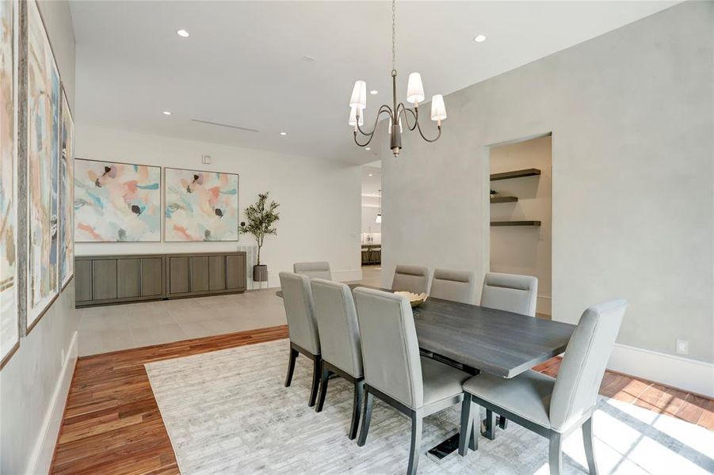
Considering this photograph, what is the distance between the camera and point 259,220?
7664 millimetres

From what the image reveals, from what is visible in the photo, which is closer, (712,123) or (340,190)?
(712,123)

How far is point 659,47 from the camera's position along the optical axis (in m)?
3.07

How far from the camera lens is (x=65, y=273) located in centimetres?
264

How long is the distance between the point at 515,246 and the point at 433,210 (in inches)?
62.2

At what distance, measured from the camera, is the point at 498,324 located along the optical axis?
2225 millimetres

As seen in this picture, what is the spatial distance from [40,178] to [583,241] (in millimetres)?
4181

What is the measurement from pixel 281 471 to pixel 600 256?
331cm

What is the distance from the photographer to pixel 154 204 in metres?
6.66

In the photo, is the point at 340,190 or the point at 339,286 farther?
the point at 340,190

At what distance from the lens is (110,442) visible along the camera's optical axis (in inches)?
86.5

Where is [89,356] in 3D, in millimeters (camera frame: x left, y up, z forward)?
(2732, -1216, 3672)

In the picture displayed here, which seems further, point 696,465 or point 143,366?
point 143,366

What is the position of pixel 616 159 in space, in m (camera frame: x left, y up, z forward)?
(-2.41, 0.72, 3.34)

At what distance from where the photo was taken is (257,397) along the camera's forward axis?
280 centimetres

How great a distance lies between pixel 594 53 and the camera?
11.3 feet

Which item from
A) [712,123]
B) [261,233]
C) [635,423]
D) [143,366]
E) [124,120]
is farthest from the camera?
[261,233]

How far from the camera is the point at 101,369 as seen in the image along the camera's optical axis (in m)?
3.35

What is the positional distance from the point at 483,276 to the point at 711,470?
270 centimetres

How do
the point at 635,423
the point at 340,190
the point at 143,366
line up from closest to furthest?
the point at 635,423, the point at 143,366, the point at 340,190

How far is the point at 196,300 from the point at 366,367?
544cm

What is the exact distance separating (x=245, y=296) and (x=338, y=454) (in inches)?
213

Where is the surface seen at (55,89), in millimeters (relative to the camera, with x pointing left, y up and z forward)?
(1774, 873, 2115)
